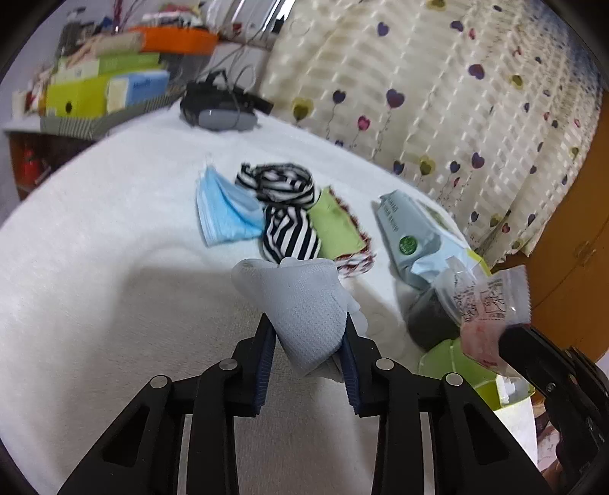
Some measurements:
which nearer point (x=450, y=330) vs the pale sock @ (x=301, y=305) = pale sock @ (x=301, y=305)
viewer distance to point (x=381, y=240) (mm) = 296
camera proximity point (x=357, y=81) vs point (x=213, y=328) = point (x=213, y=328)
